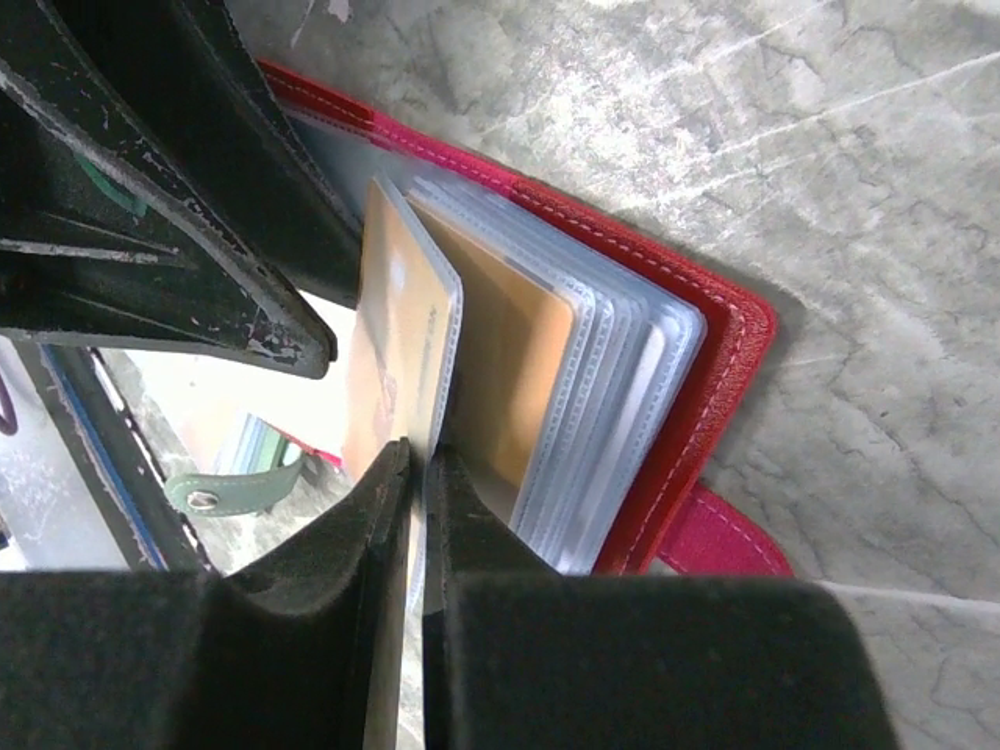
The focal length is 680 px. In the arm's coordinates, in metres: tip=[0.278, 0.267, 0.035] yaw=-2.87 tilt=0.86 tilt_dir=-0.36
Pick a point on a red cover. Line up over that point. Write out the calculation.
Red cover: pixel (677, 524)
Going straight down, the gripper lands at: (494, 418)
Gap right in the picture: about 0.049 m
Gap up in the picture: about -0.007 m
Picture right, in the arm's axes = (cos(yaw), sin(yaw)) = (cos(-2.87), sin(-2.87)) = (-0.963, -0.268)
Picture up, in the arm's axes = (-sin(yaw), cos(yaw)) = (0.268, -0.963)
Move = gap right * picture right + gap up * picture up = 0.049 * (-0.963, -0.268) + (-0.007) * (0.268, -0.963) = (-0.049, -0.006) m
Target = tip + move = (0.278, 0.267) + (-0.049, -0.006) = (0.229, 0.261) m
Length of the move = sqrt((-0.049)^2 + (-0.006)^2) = 0.049 m
Lined up before the move (within 0.02 m)? 0.049 >= 0.02, so no
